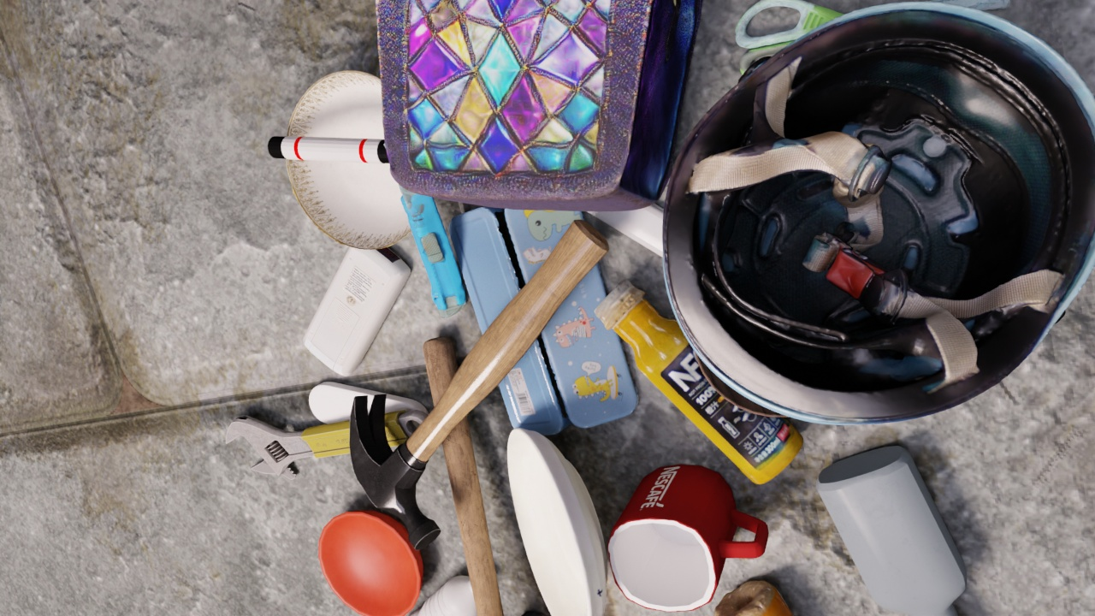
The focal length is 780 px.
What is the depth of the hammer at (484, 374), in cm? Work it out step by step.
Edge pixels: (594, 229), (409, 541)
True size across the line of sight ~ 30.0 cm
Size in pixels = sqrt((594 - 409)**2 + (541 - 229)**2) = 363 px
Distance = focal length * true size / size in pixels = 780 * 30.0 / 363 = 64.5 cm
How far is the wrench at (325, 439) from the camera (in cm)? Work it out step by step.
Edge pixels: (226, 429), (421, 421)
True size across the line of sight ~ 19.6 cm
Size in pixels = sqrt((421 - 226)**2 + (429 - 421)**2) = 195 px
Distance = focal length * true size / size in pixels = 780 * 19.6 / 195 = 78.4 cm
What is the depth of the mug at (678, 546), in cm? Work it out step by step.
Edge pixels: (620, 590), (730, 487)
True size across the line of sight ~ 12.0 cm
Size in pixels = sqrt((730 - 620)**2 + (590 - 487)**2) = 151 px
Distance = focal length * true size / size in pixels = 780 * 12.0 / 151 = 62.0 cm
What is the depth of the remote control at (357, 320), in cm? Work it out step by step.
Edge pixels: (389, 248), (324, 364)
True size across the line of sight ~ 12.6 cm
Size in pixels = sqrt((389 - 324)**2 + (364 - 248)**2) = 133 px
Distance = focal length * true size / size in pixels = 780 * 12.6 / 133 = 73.9 cm
